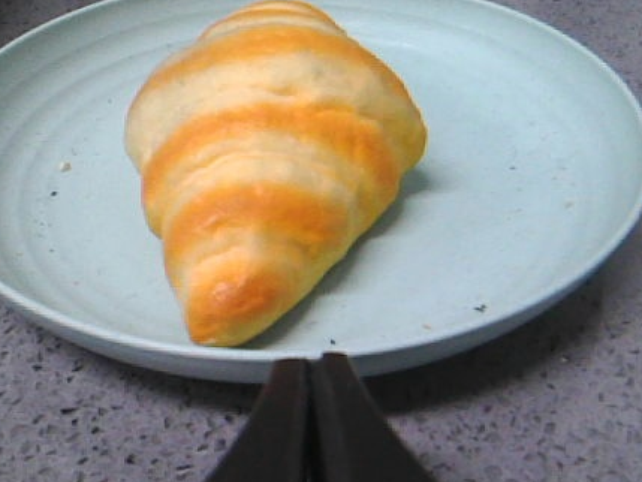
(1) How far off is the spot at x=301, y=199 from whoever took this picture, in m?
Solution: 0.177 metres
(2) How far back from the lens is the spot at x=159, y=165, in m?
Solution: 0.190 metres
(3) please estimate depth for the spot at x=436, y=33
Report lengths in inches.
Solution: 11.0 inches
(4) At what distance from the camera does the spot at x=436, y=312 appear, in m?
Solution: 0.188 metres
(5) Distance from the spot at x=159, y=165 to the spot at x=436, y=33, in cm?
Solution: 13.9 centimetres
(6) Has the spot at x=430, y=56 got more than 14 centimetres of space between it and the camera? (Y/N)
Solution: Y
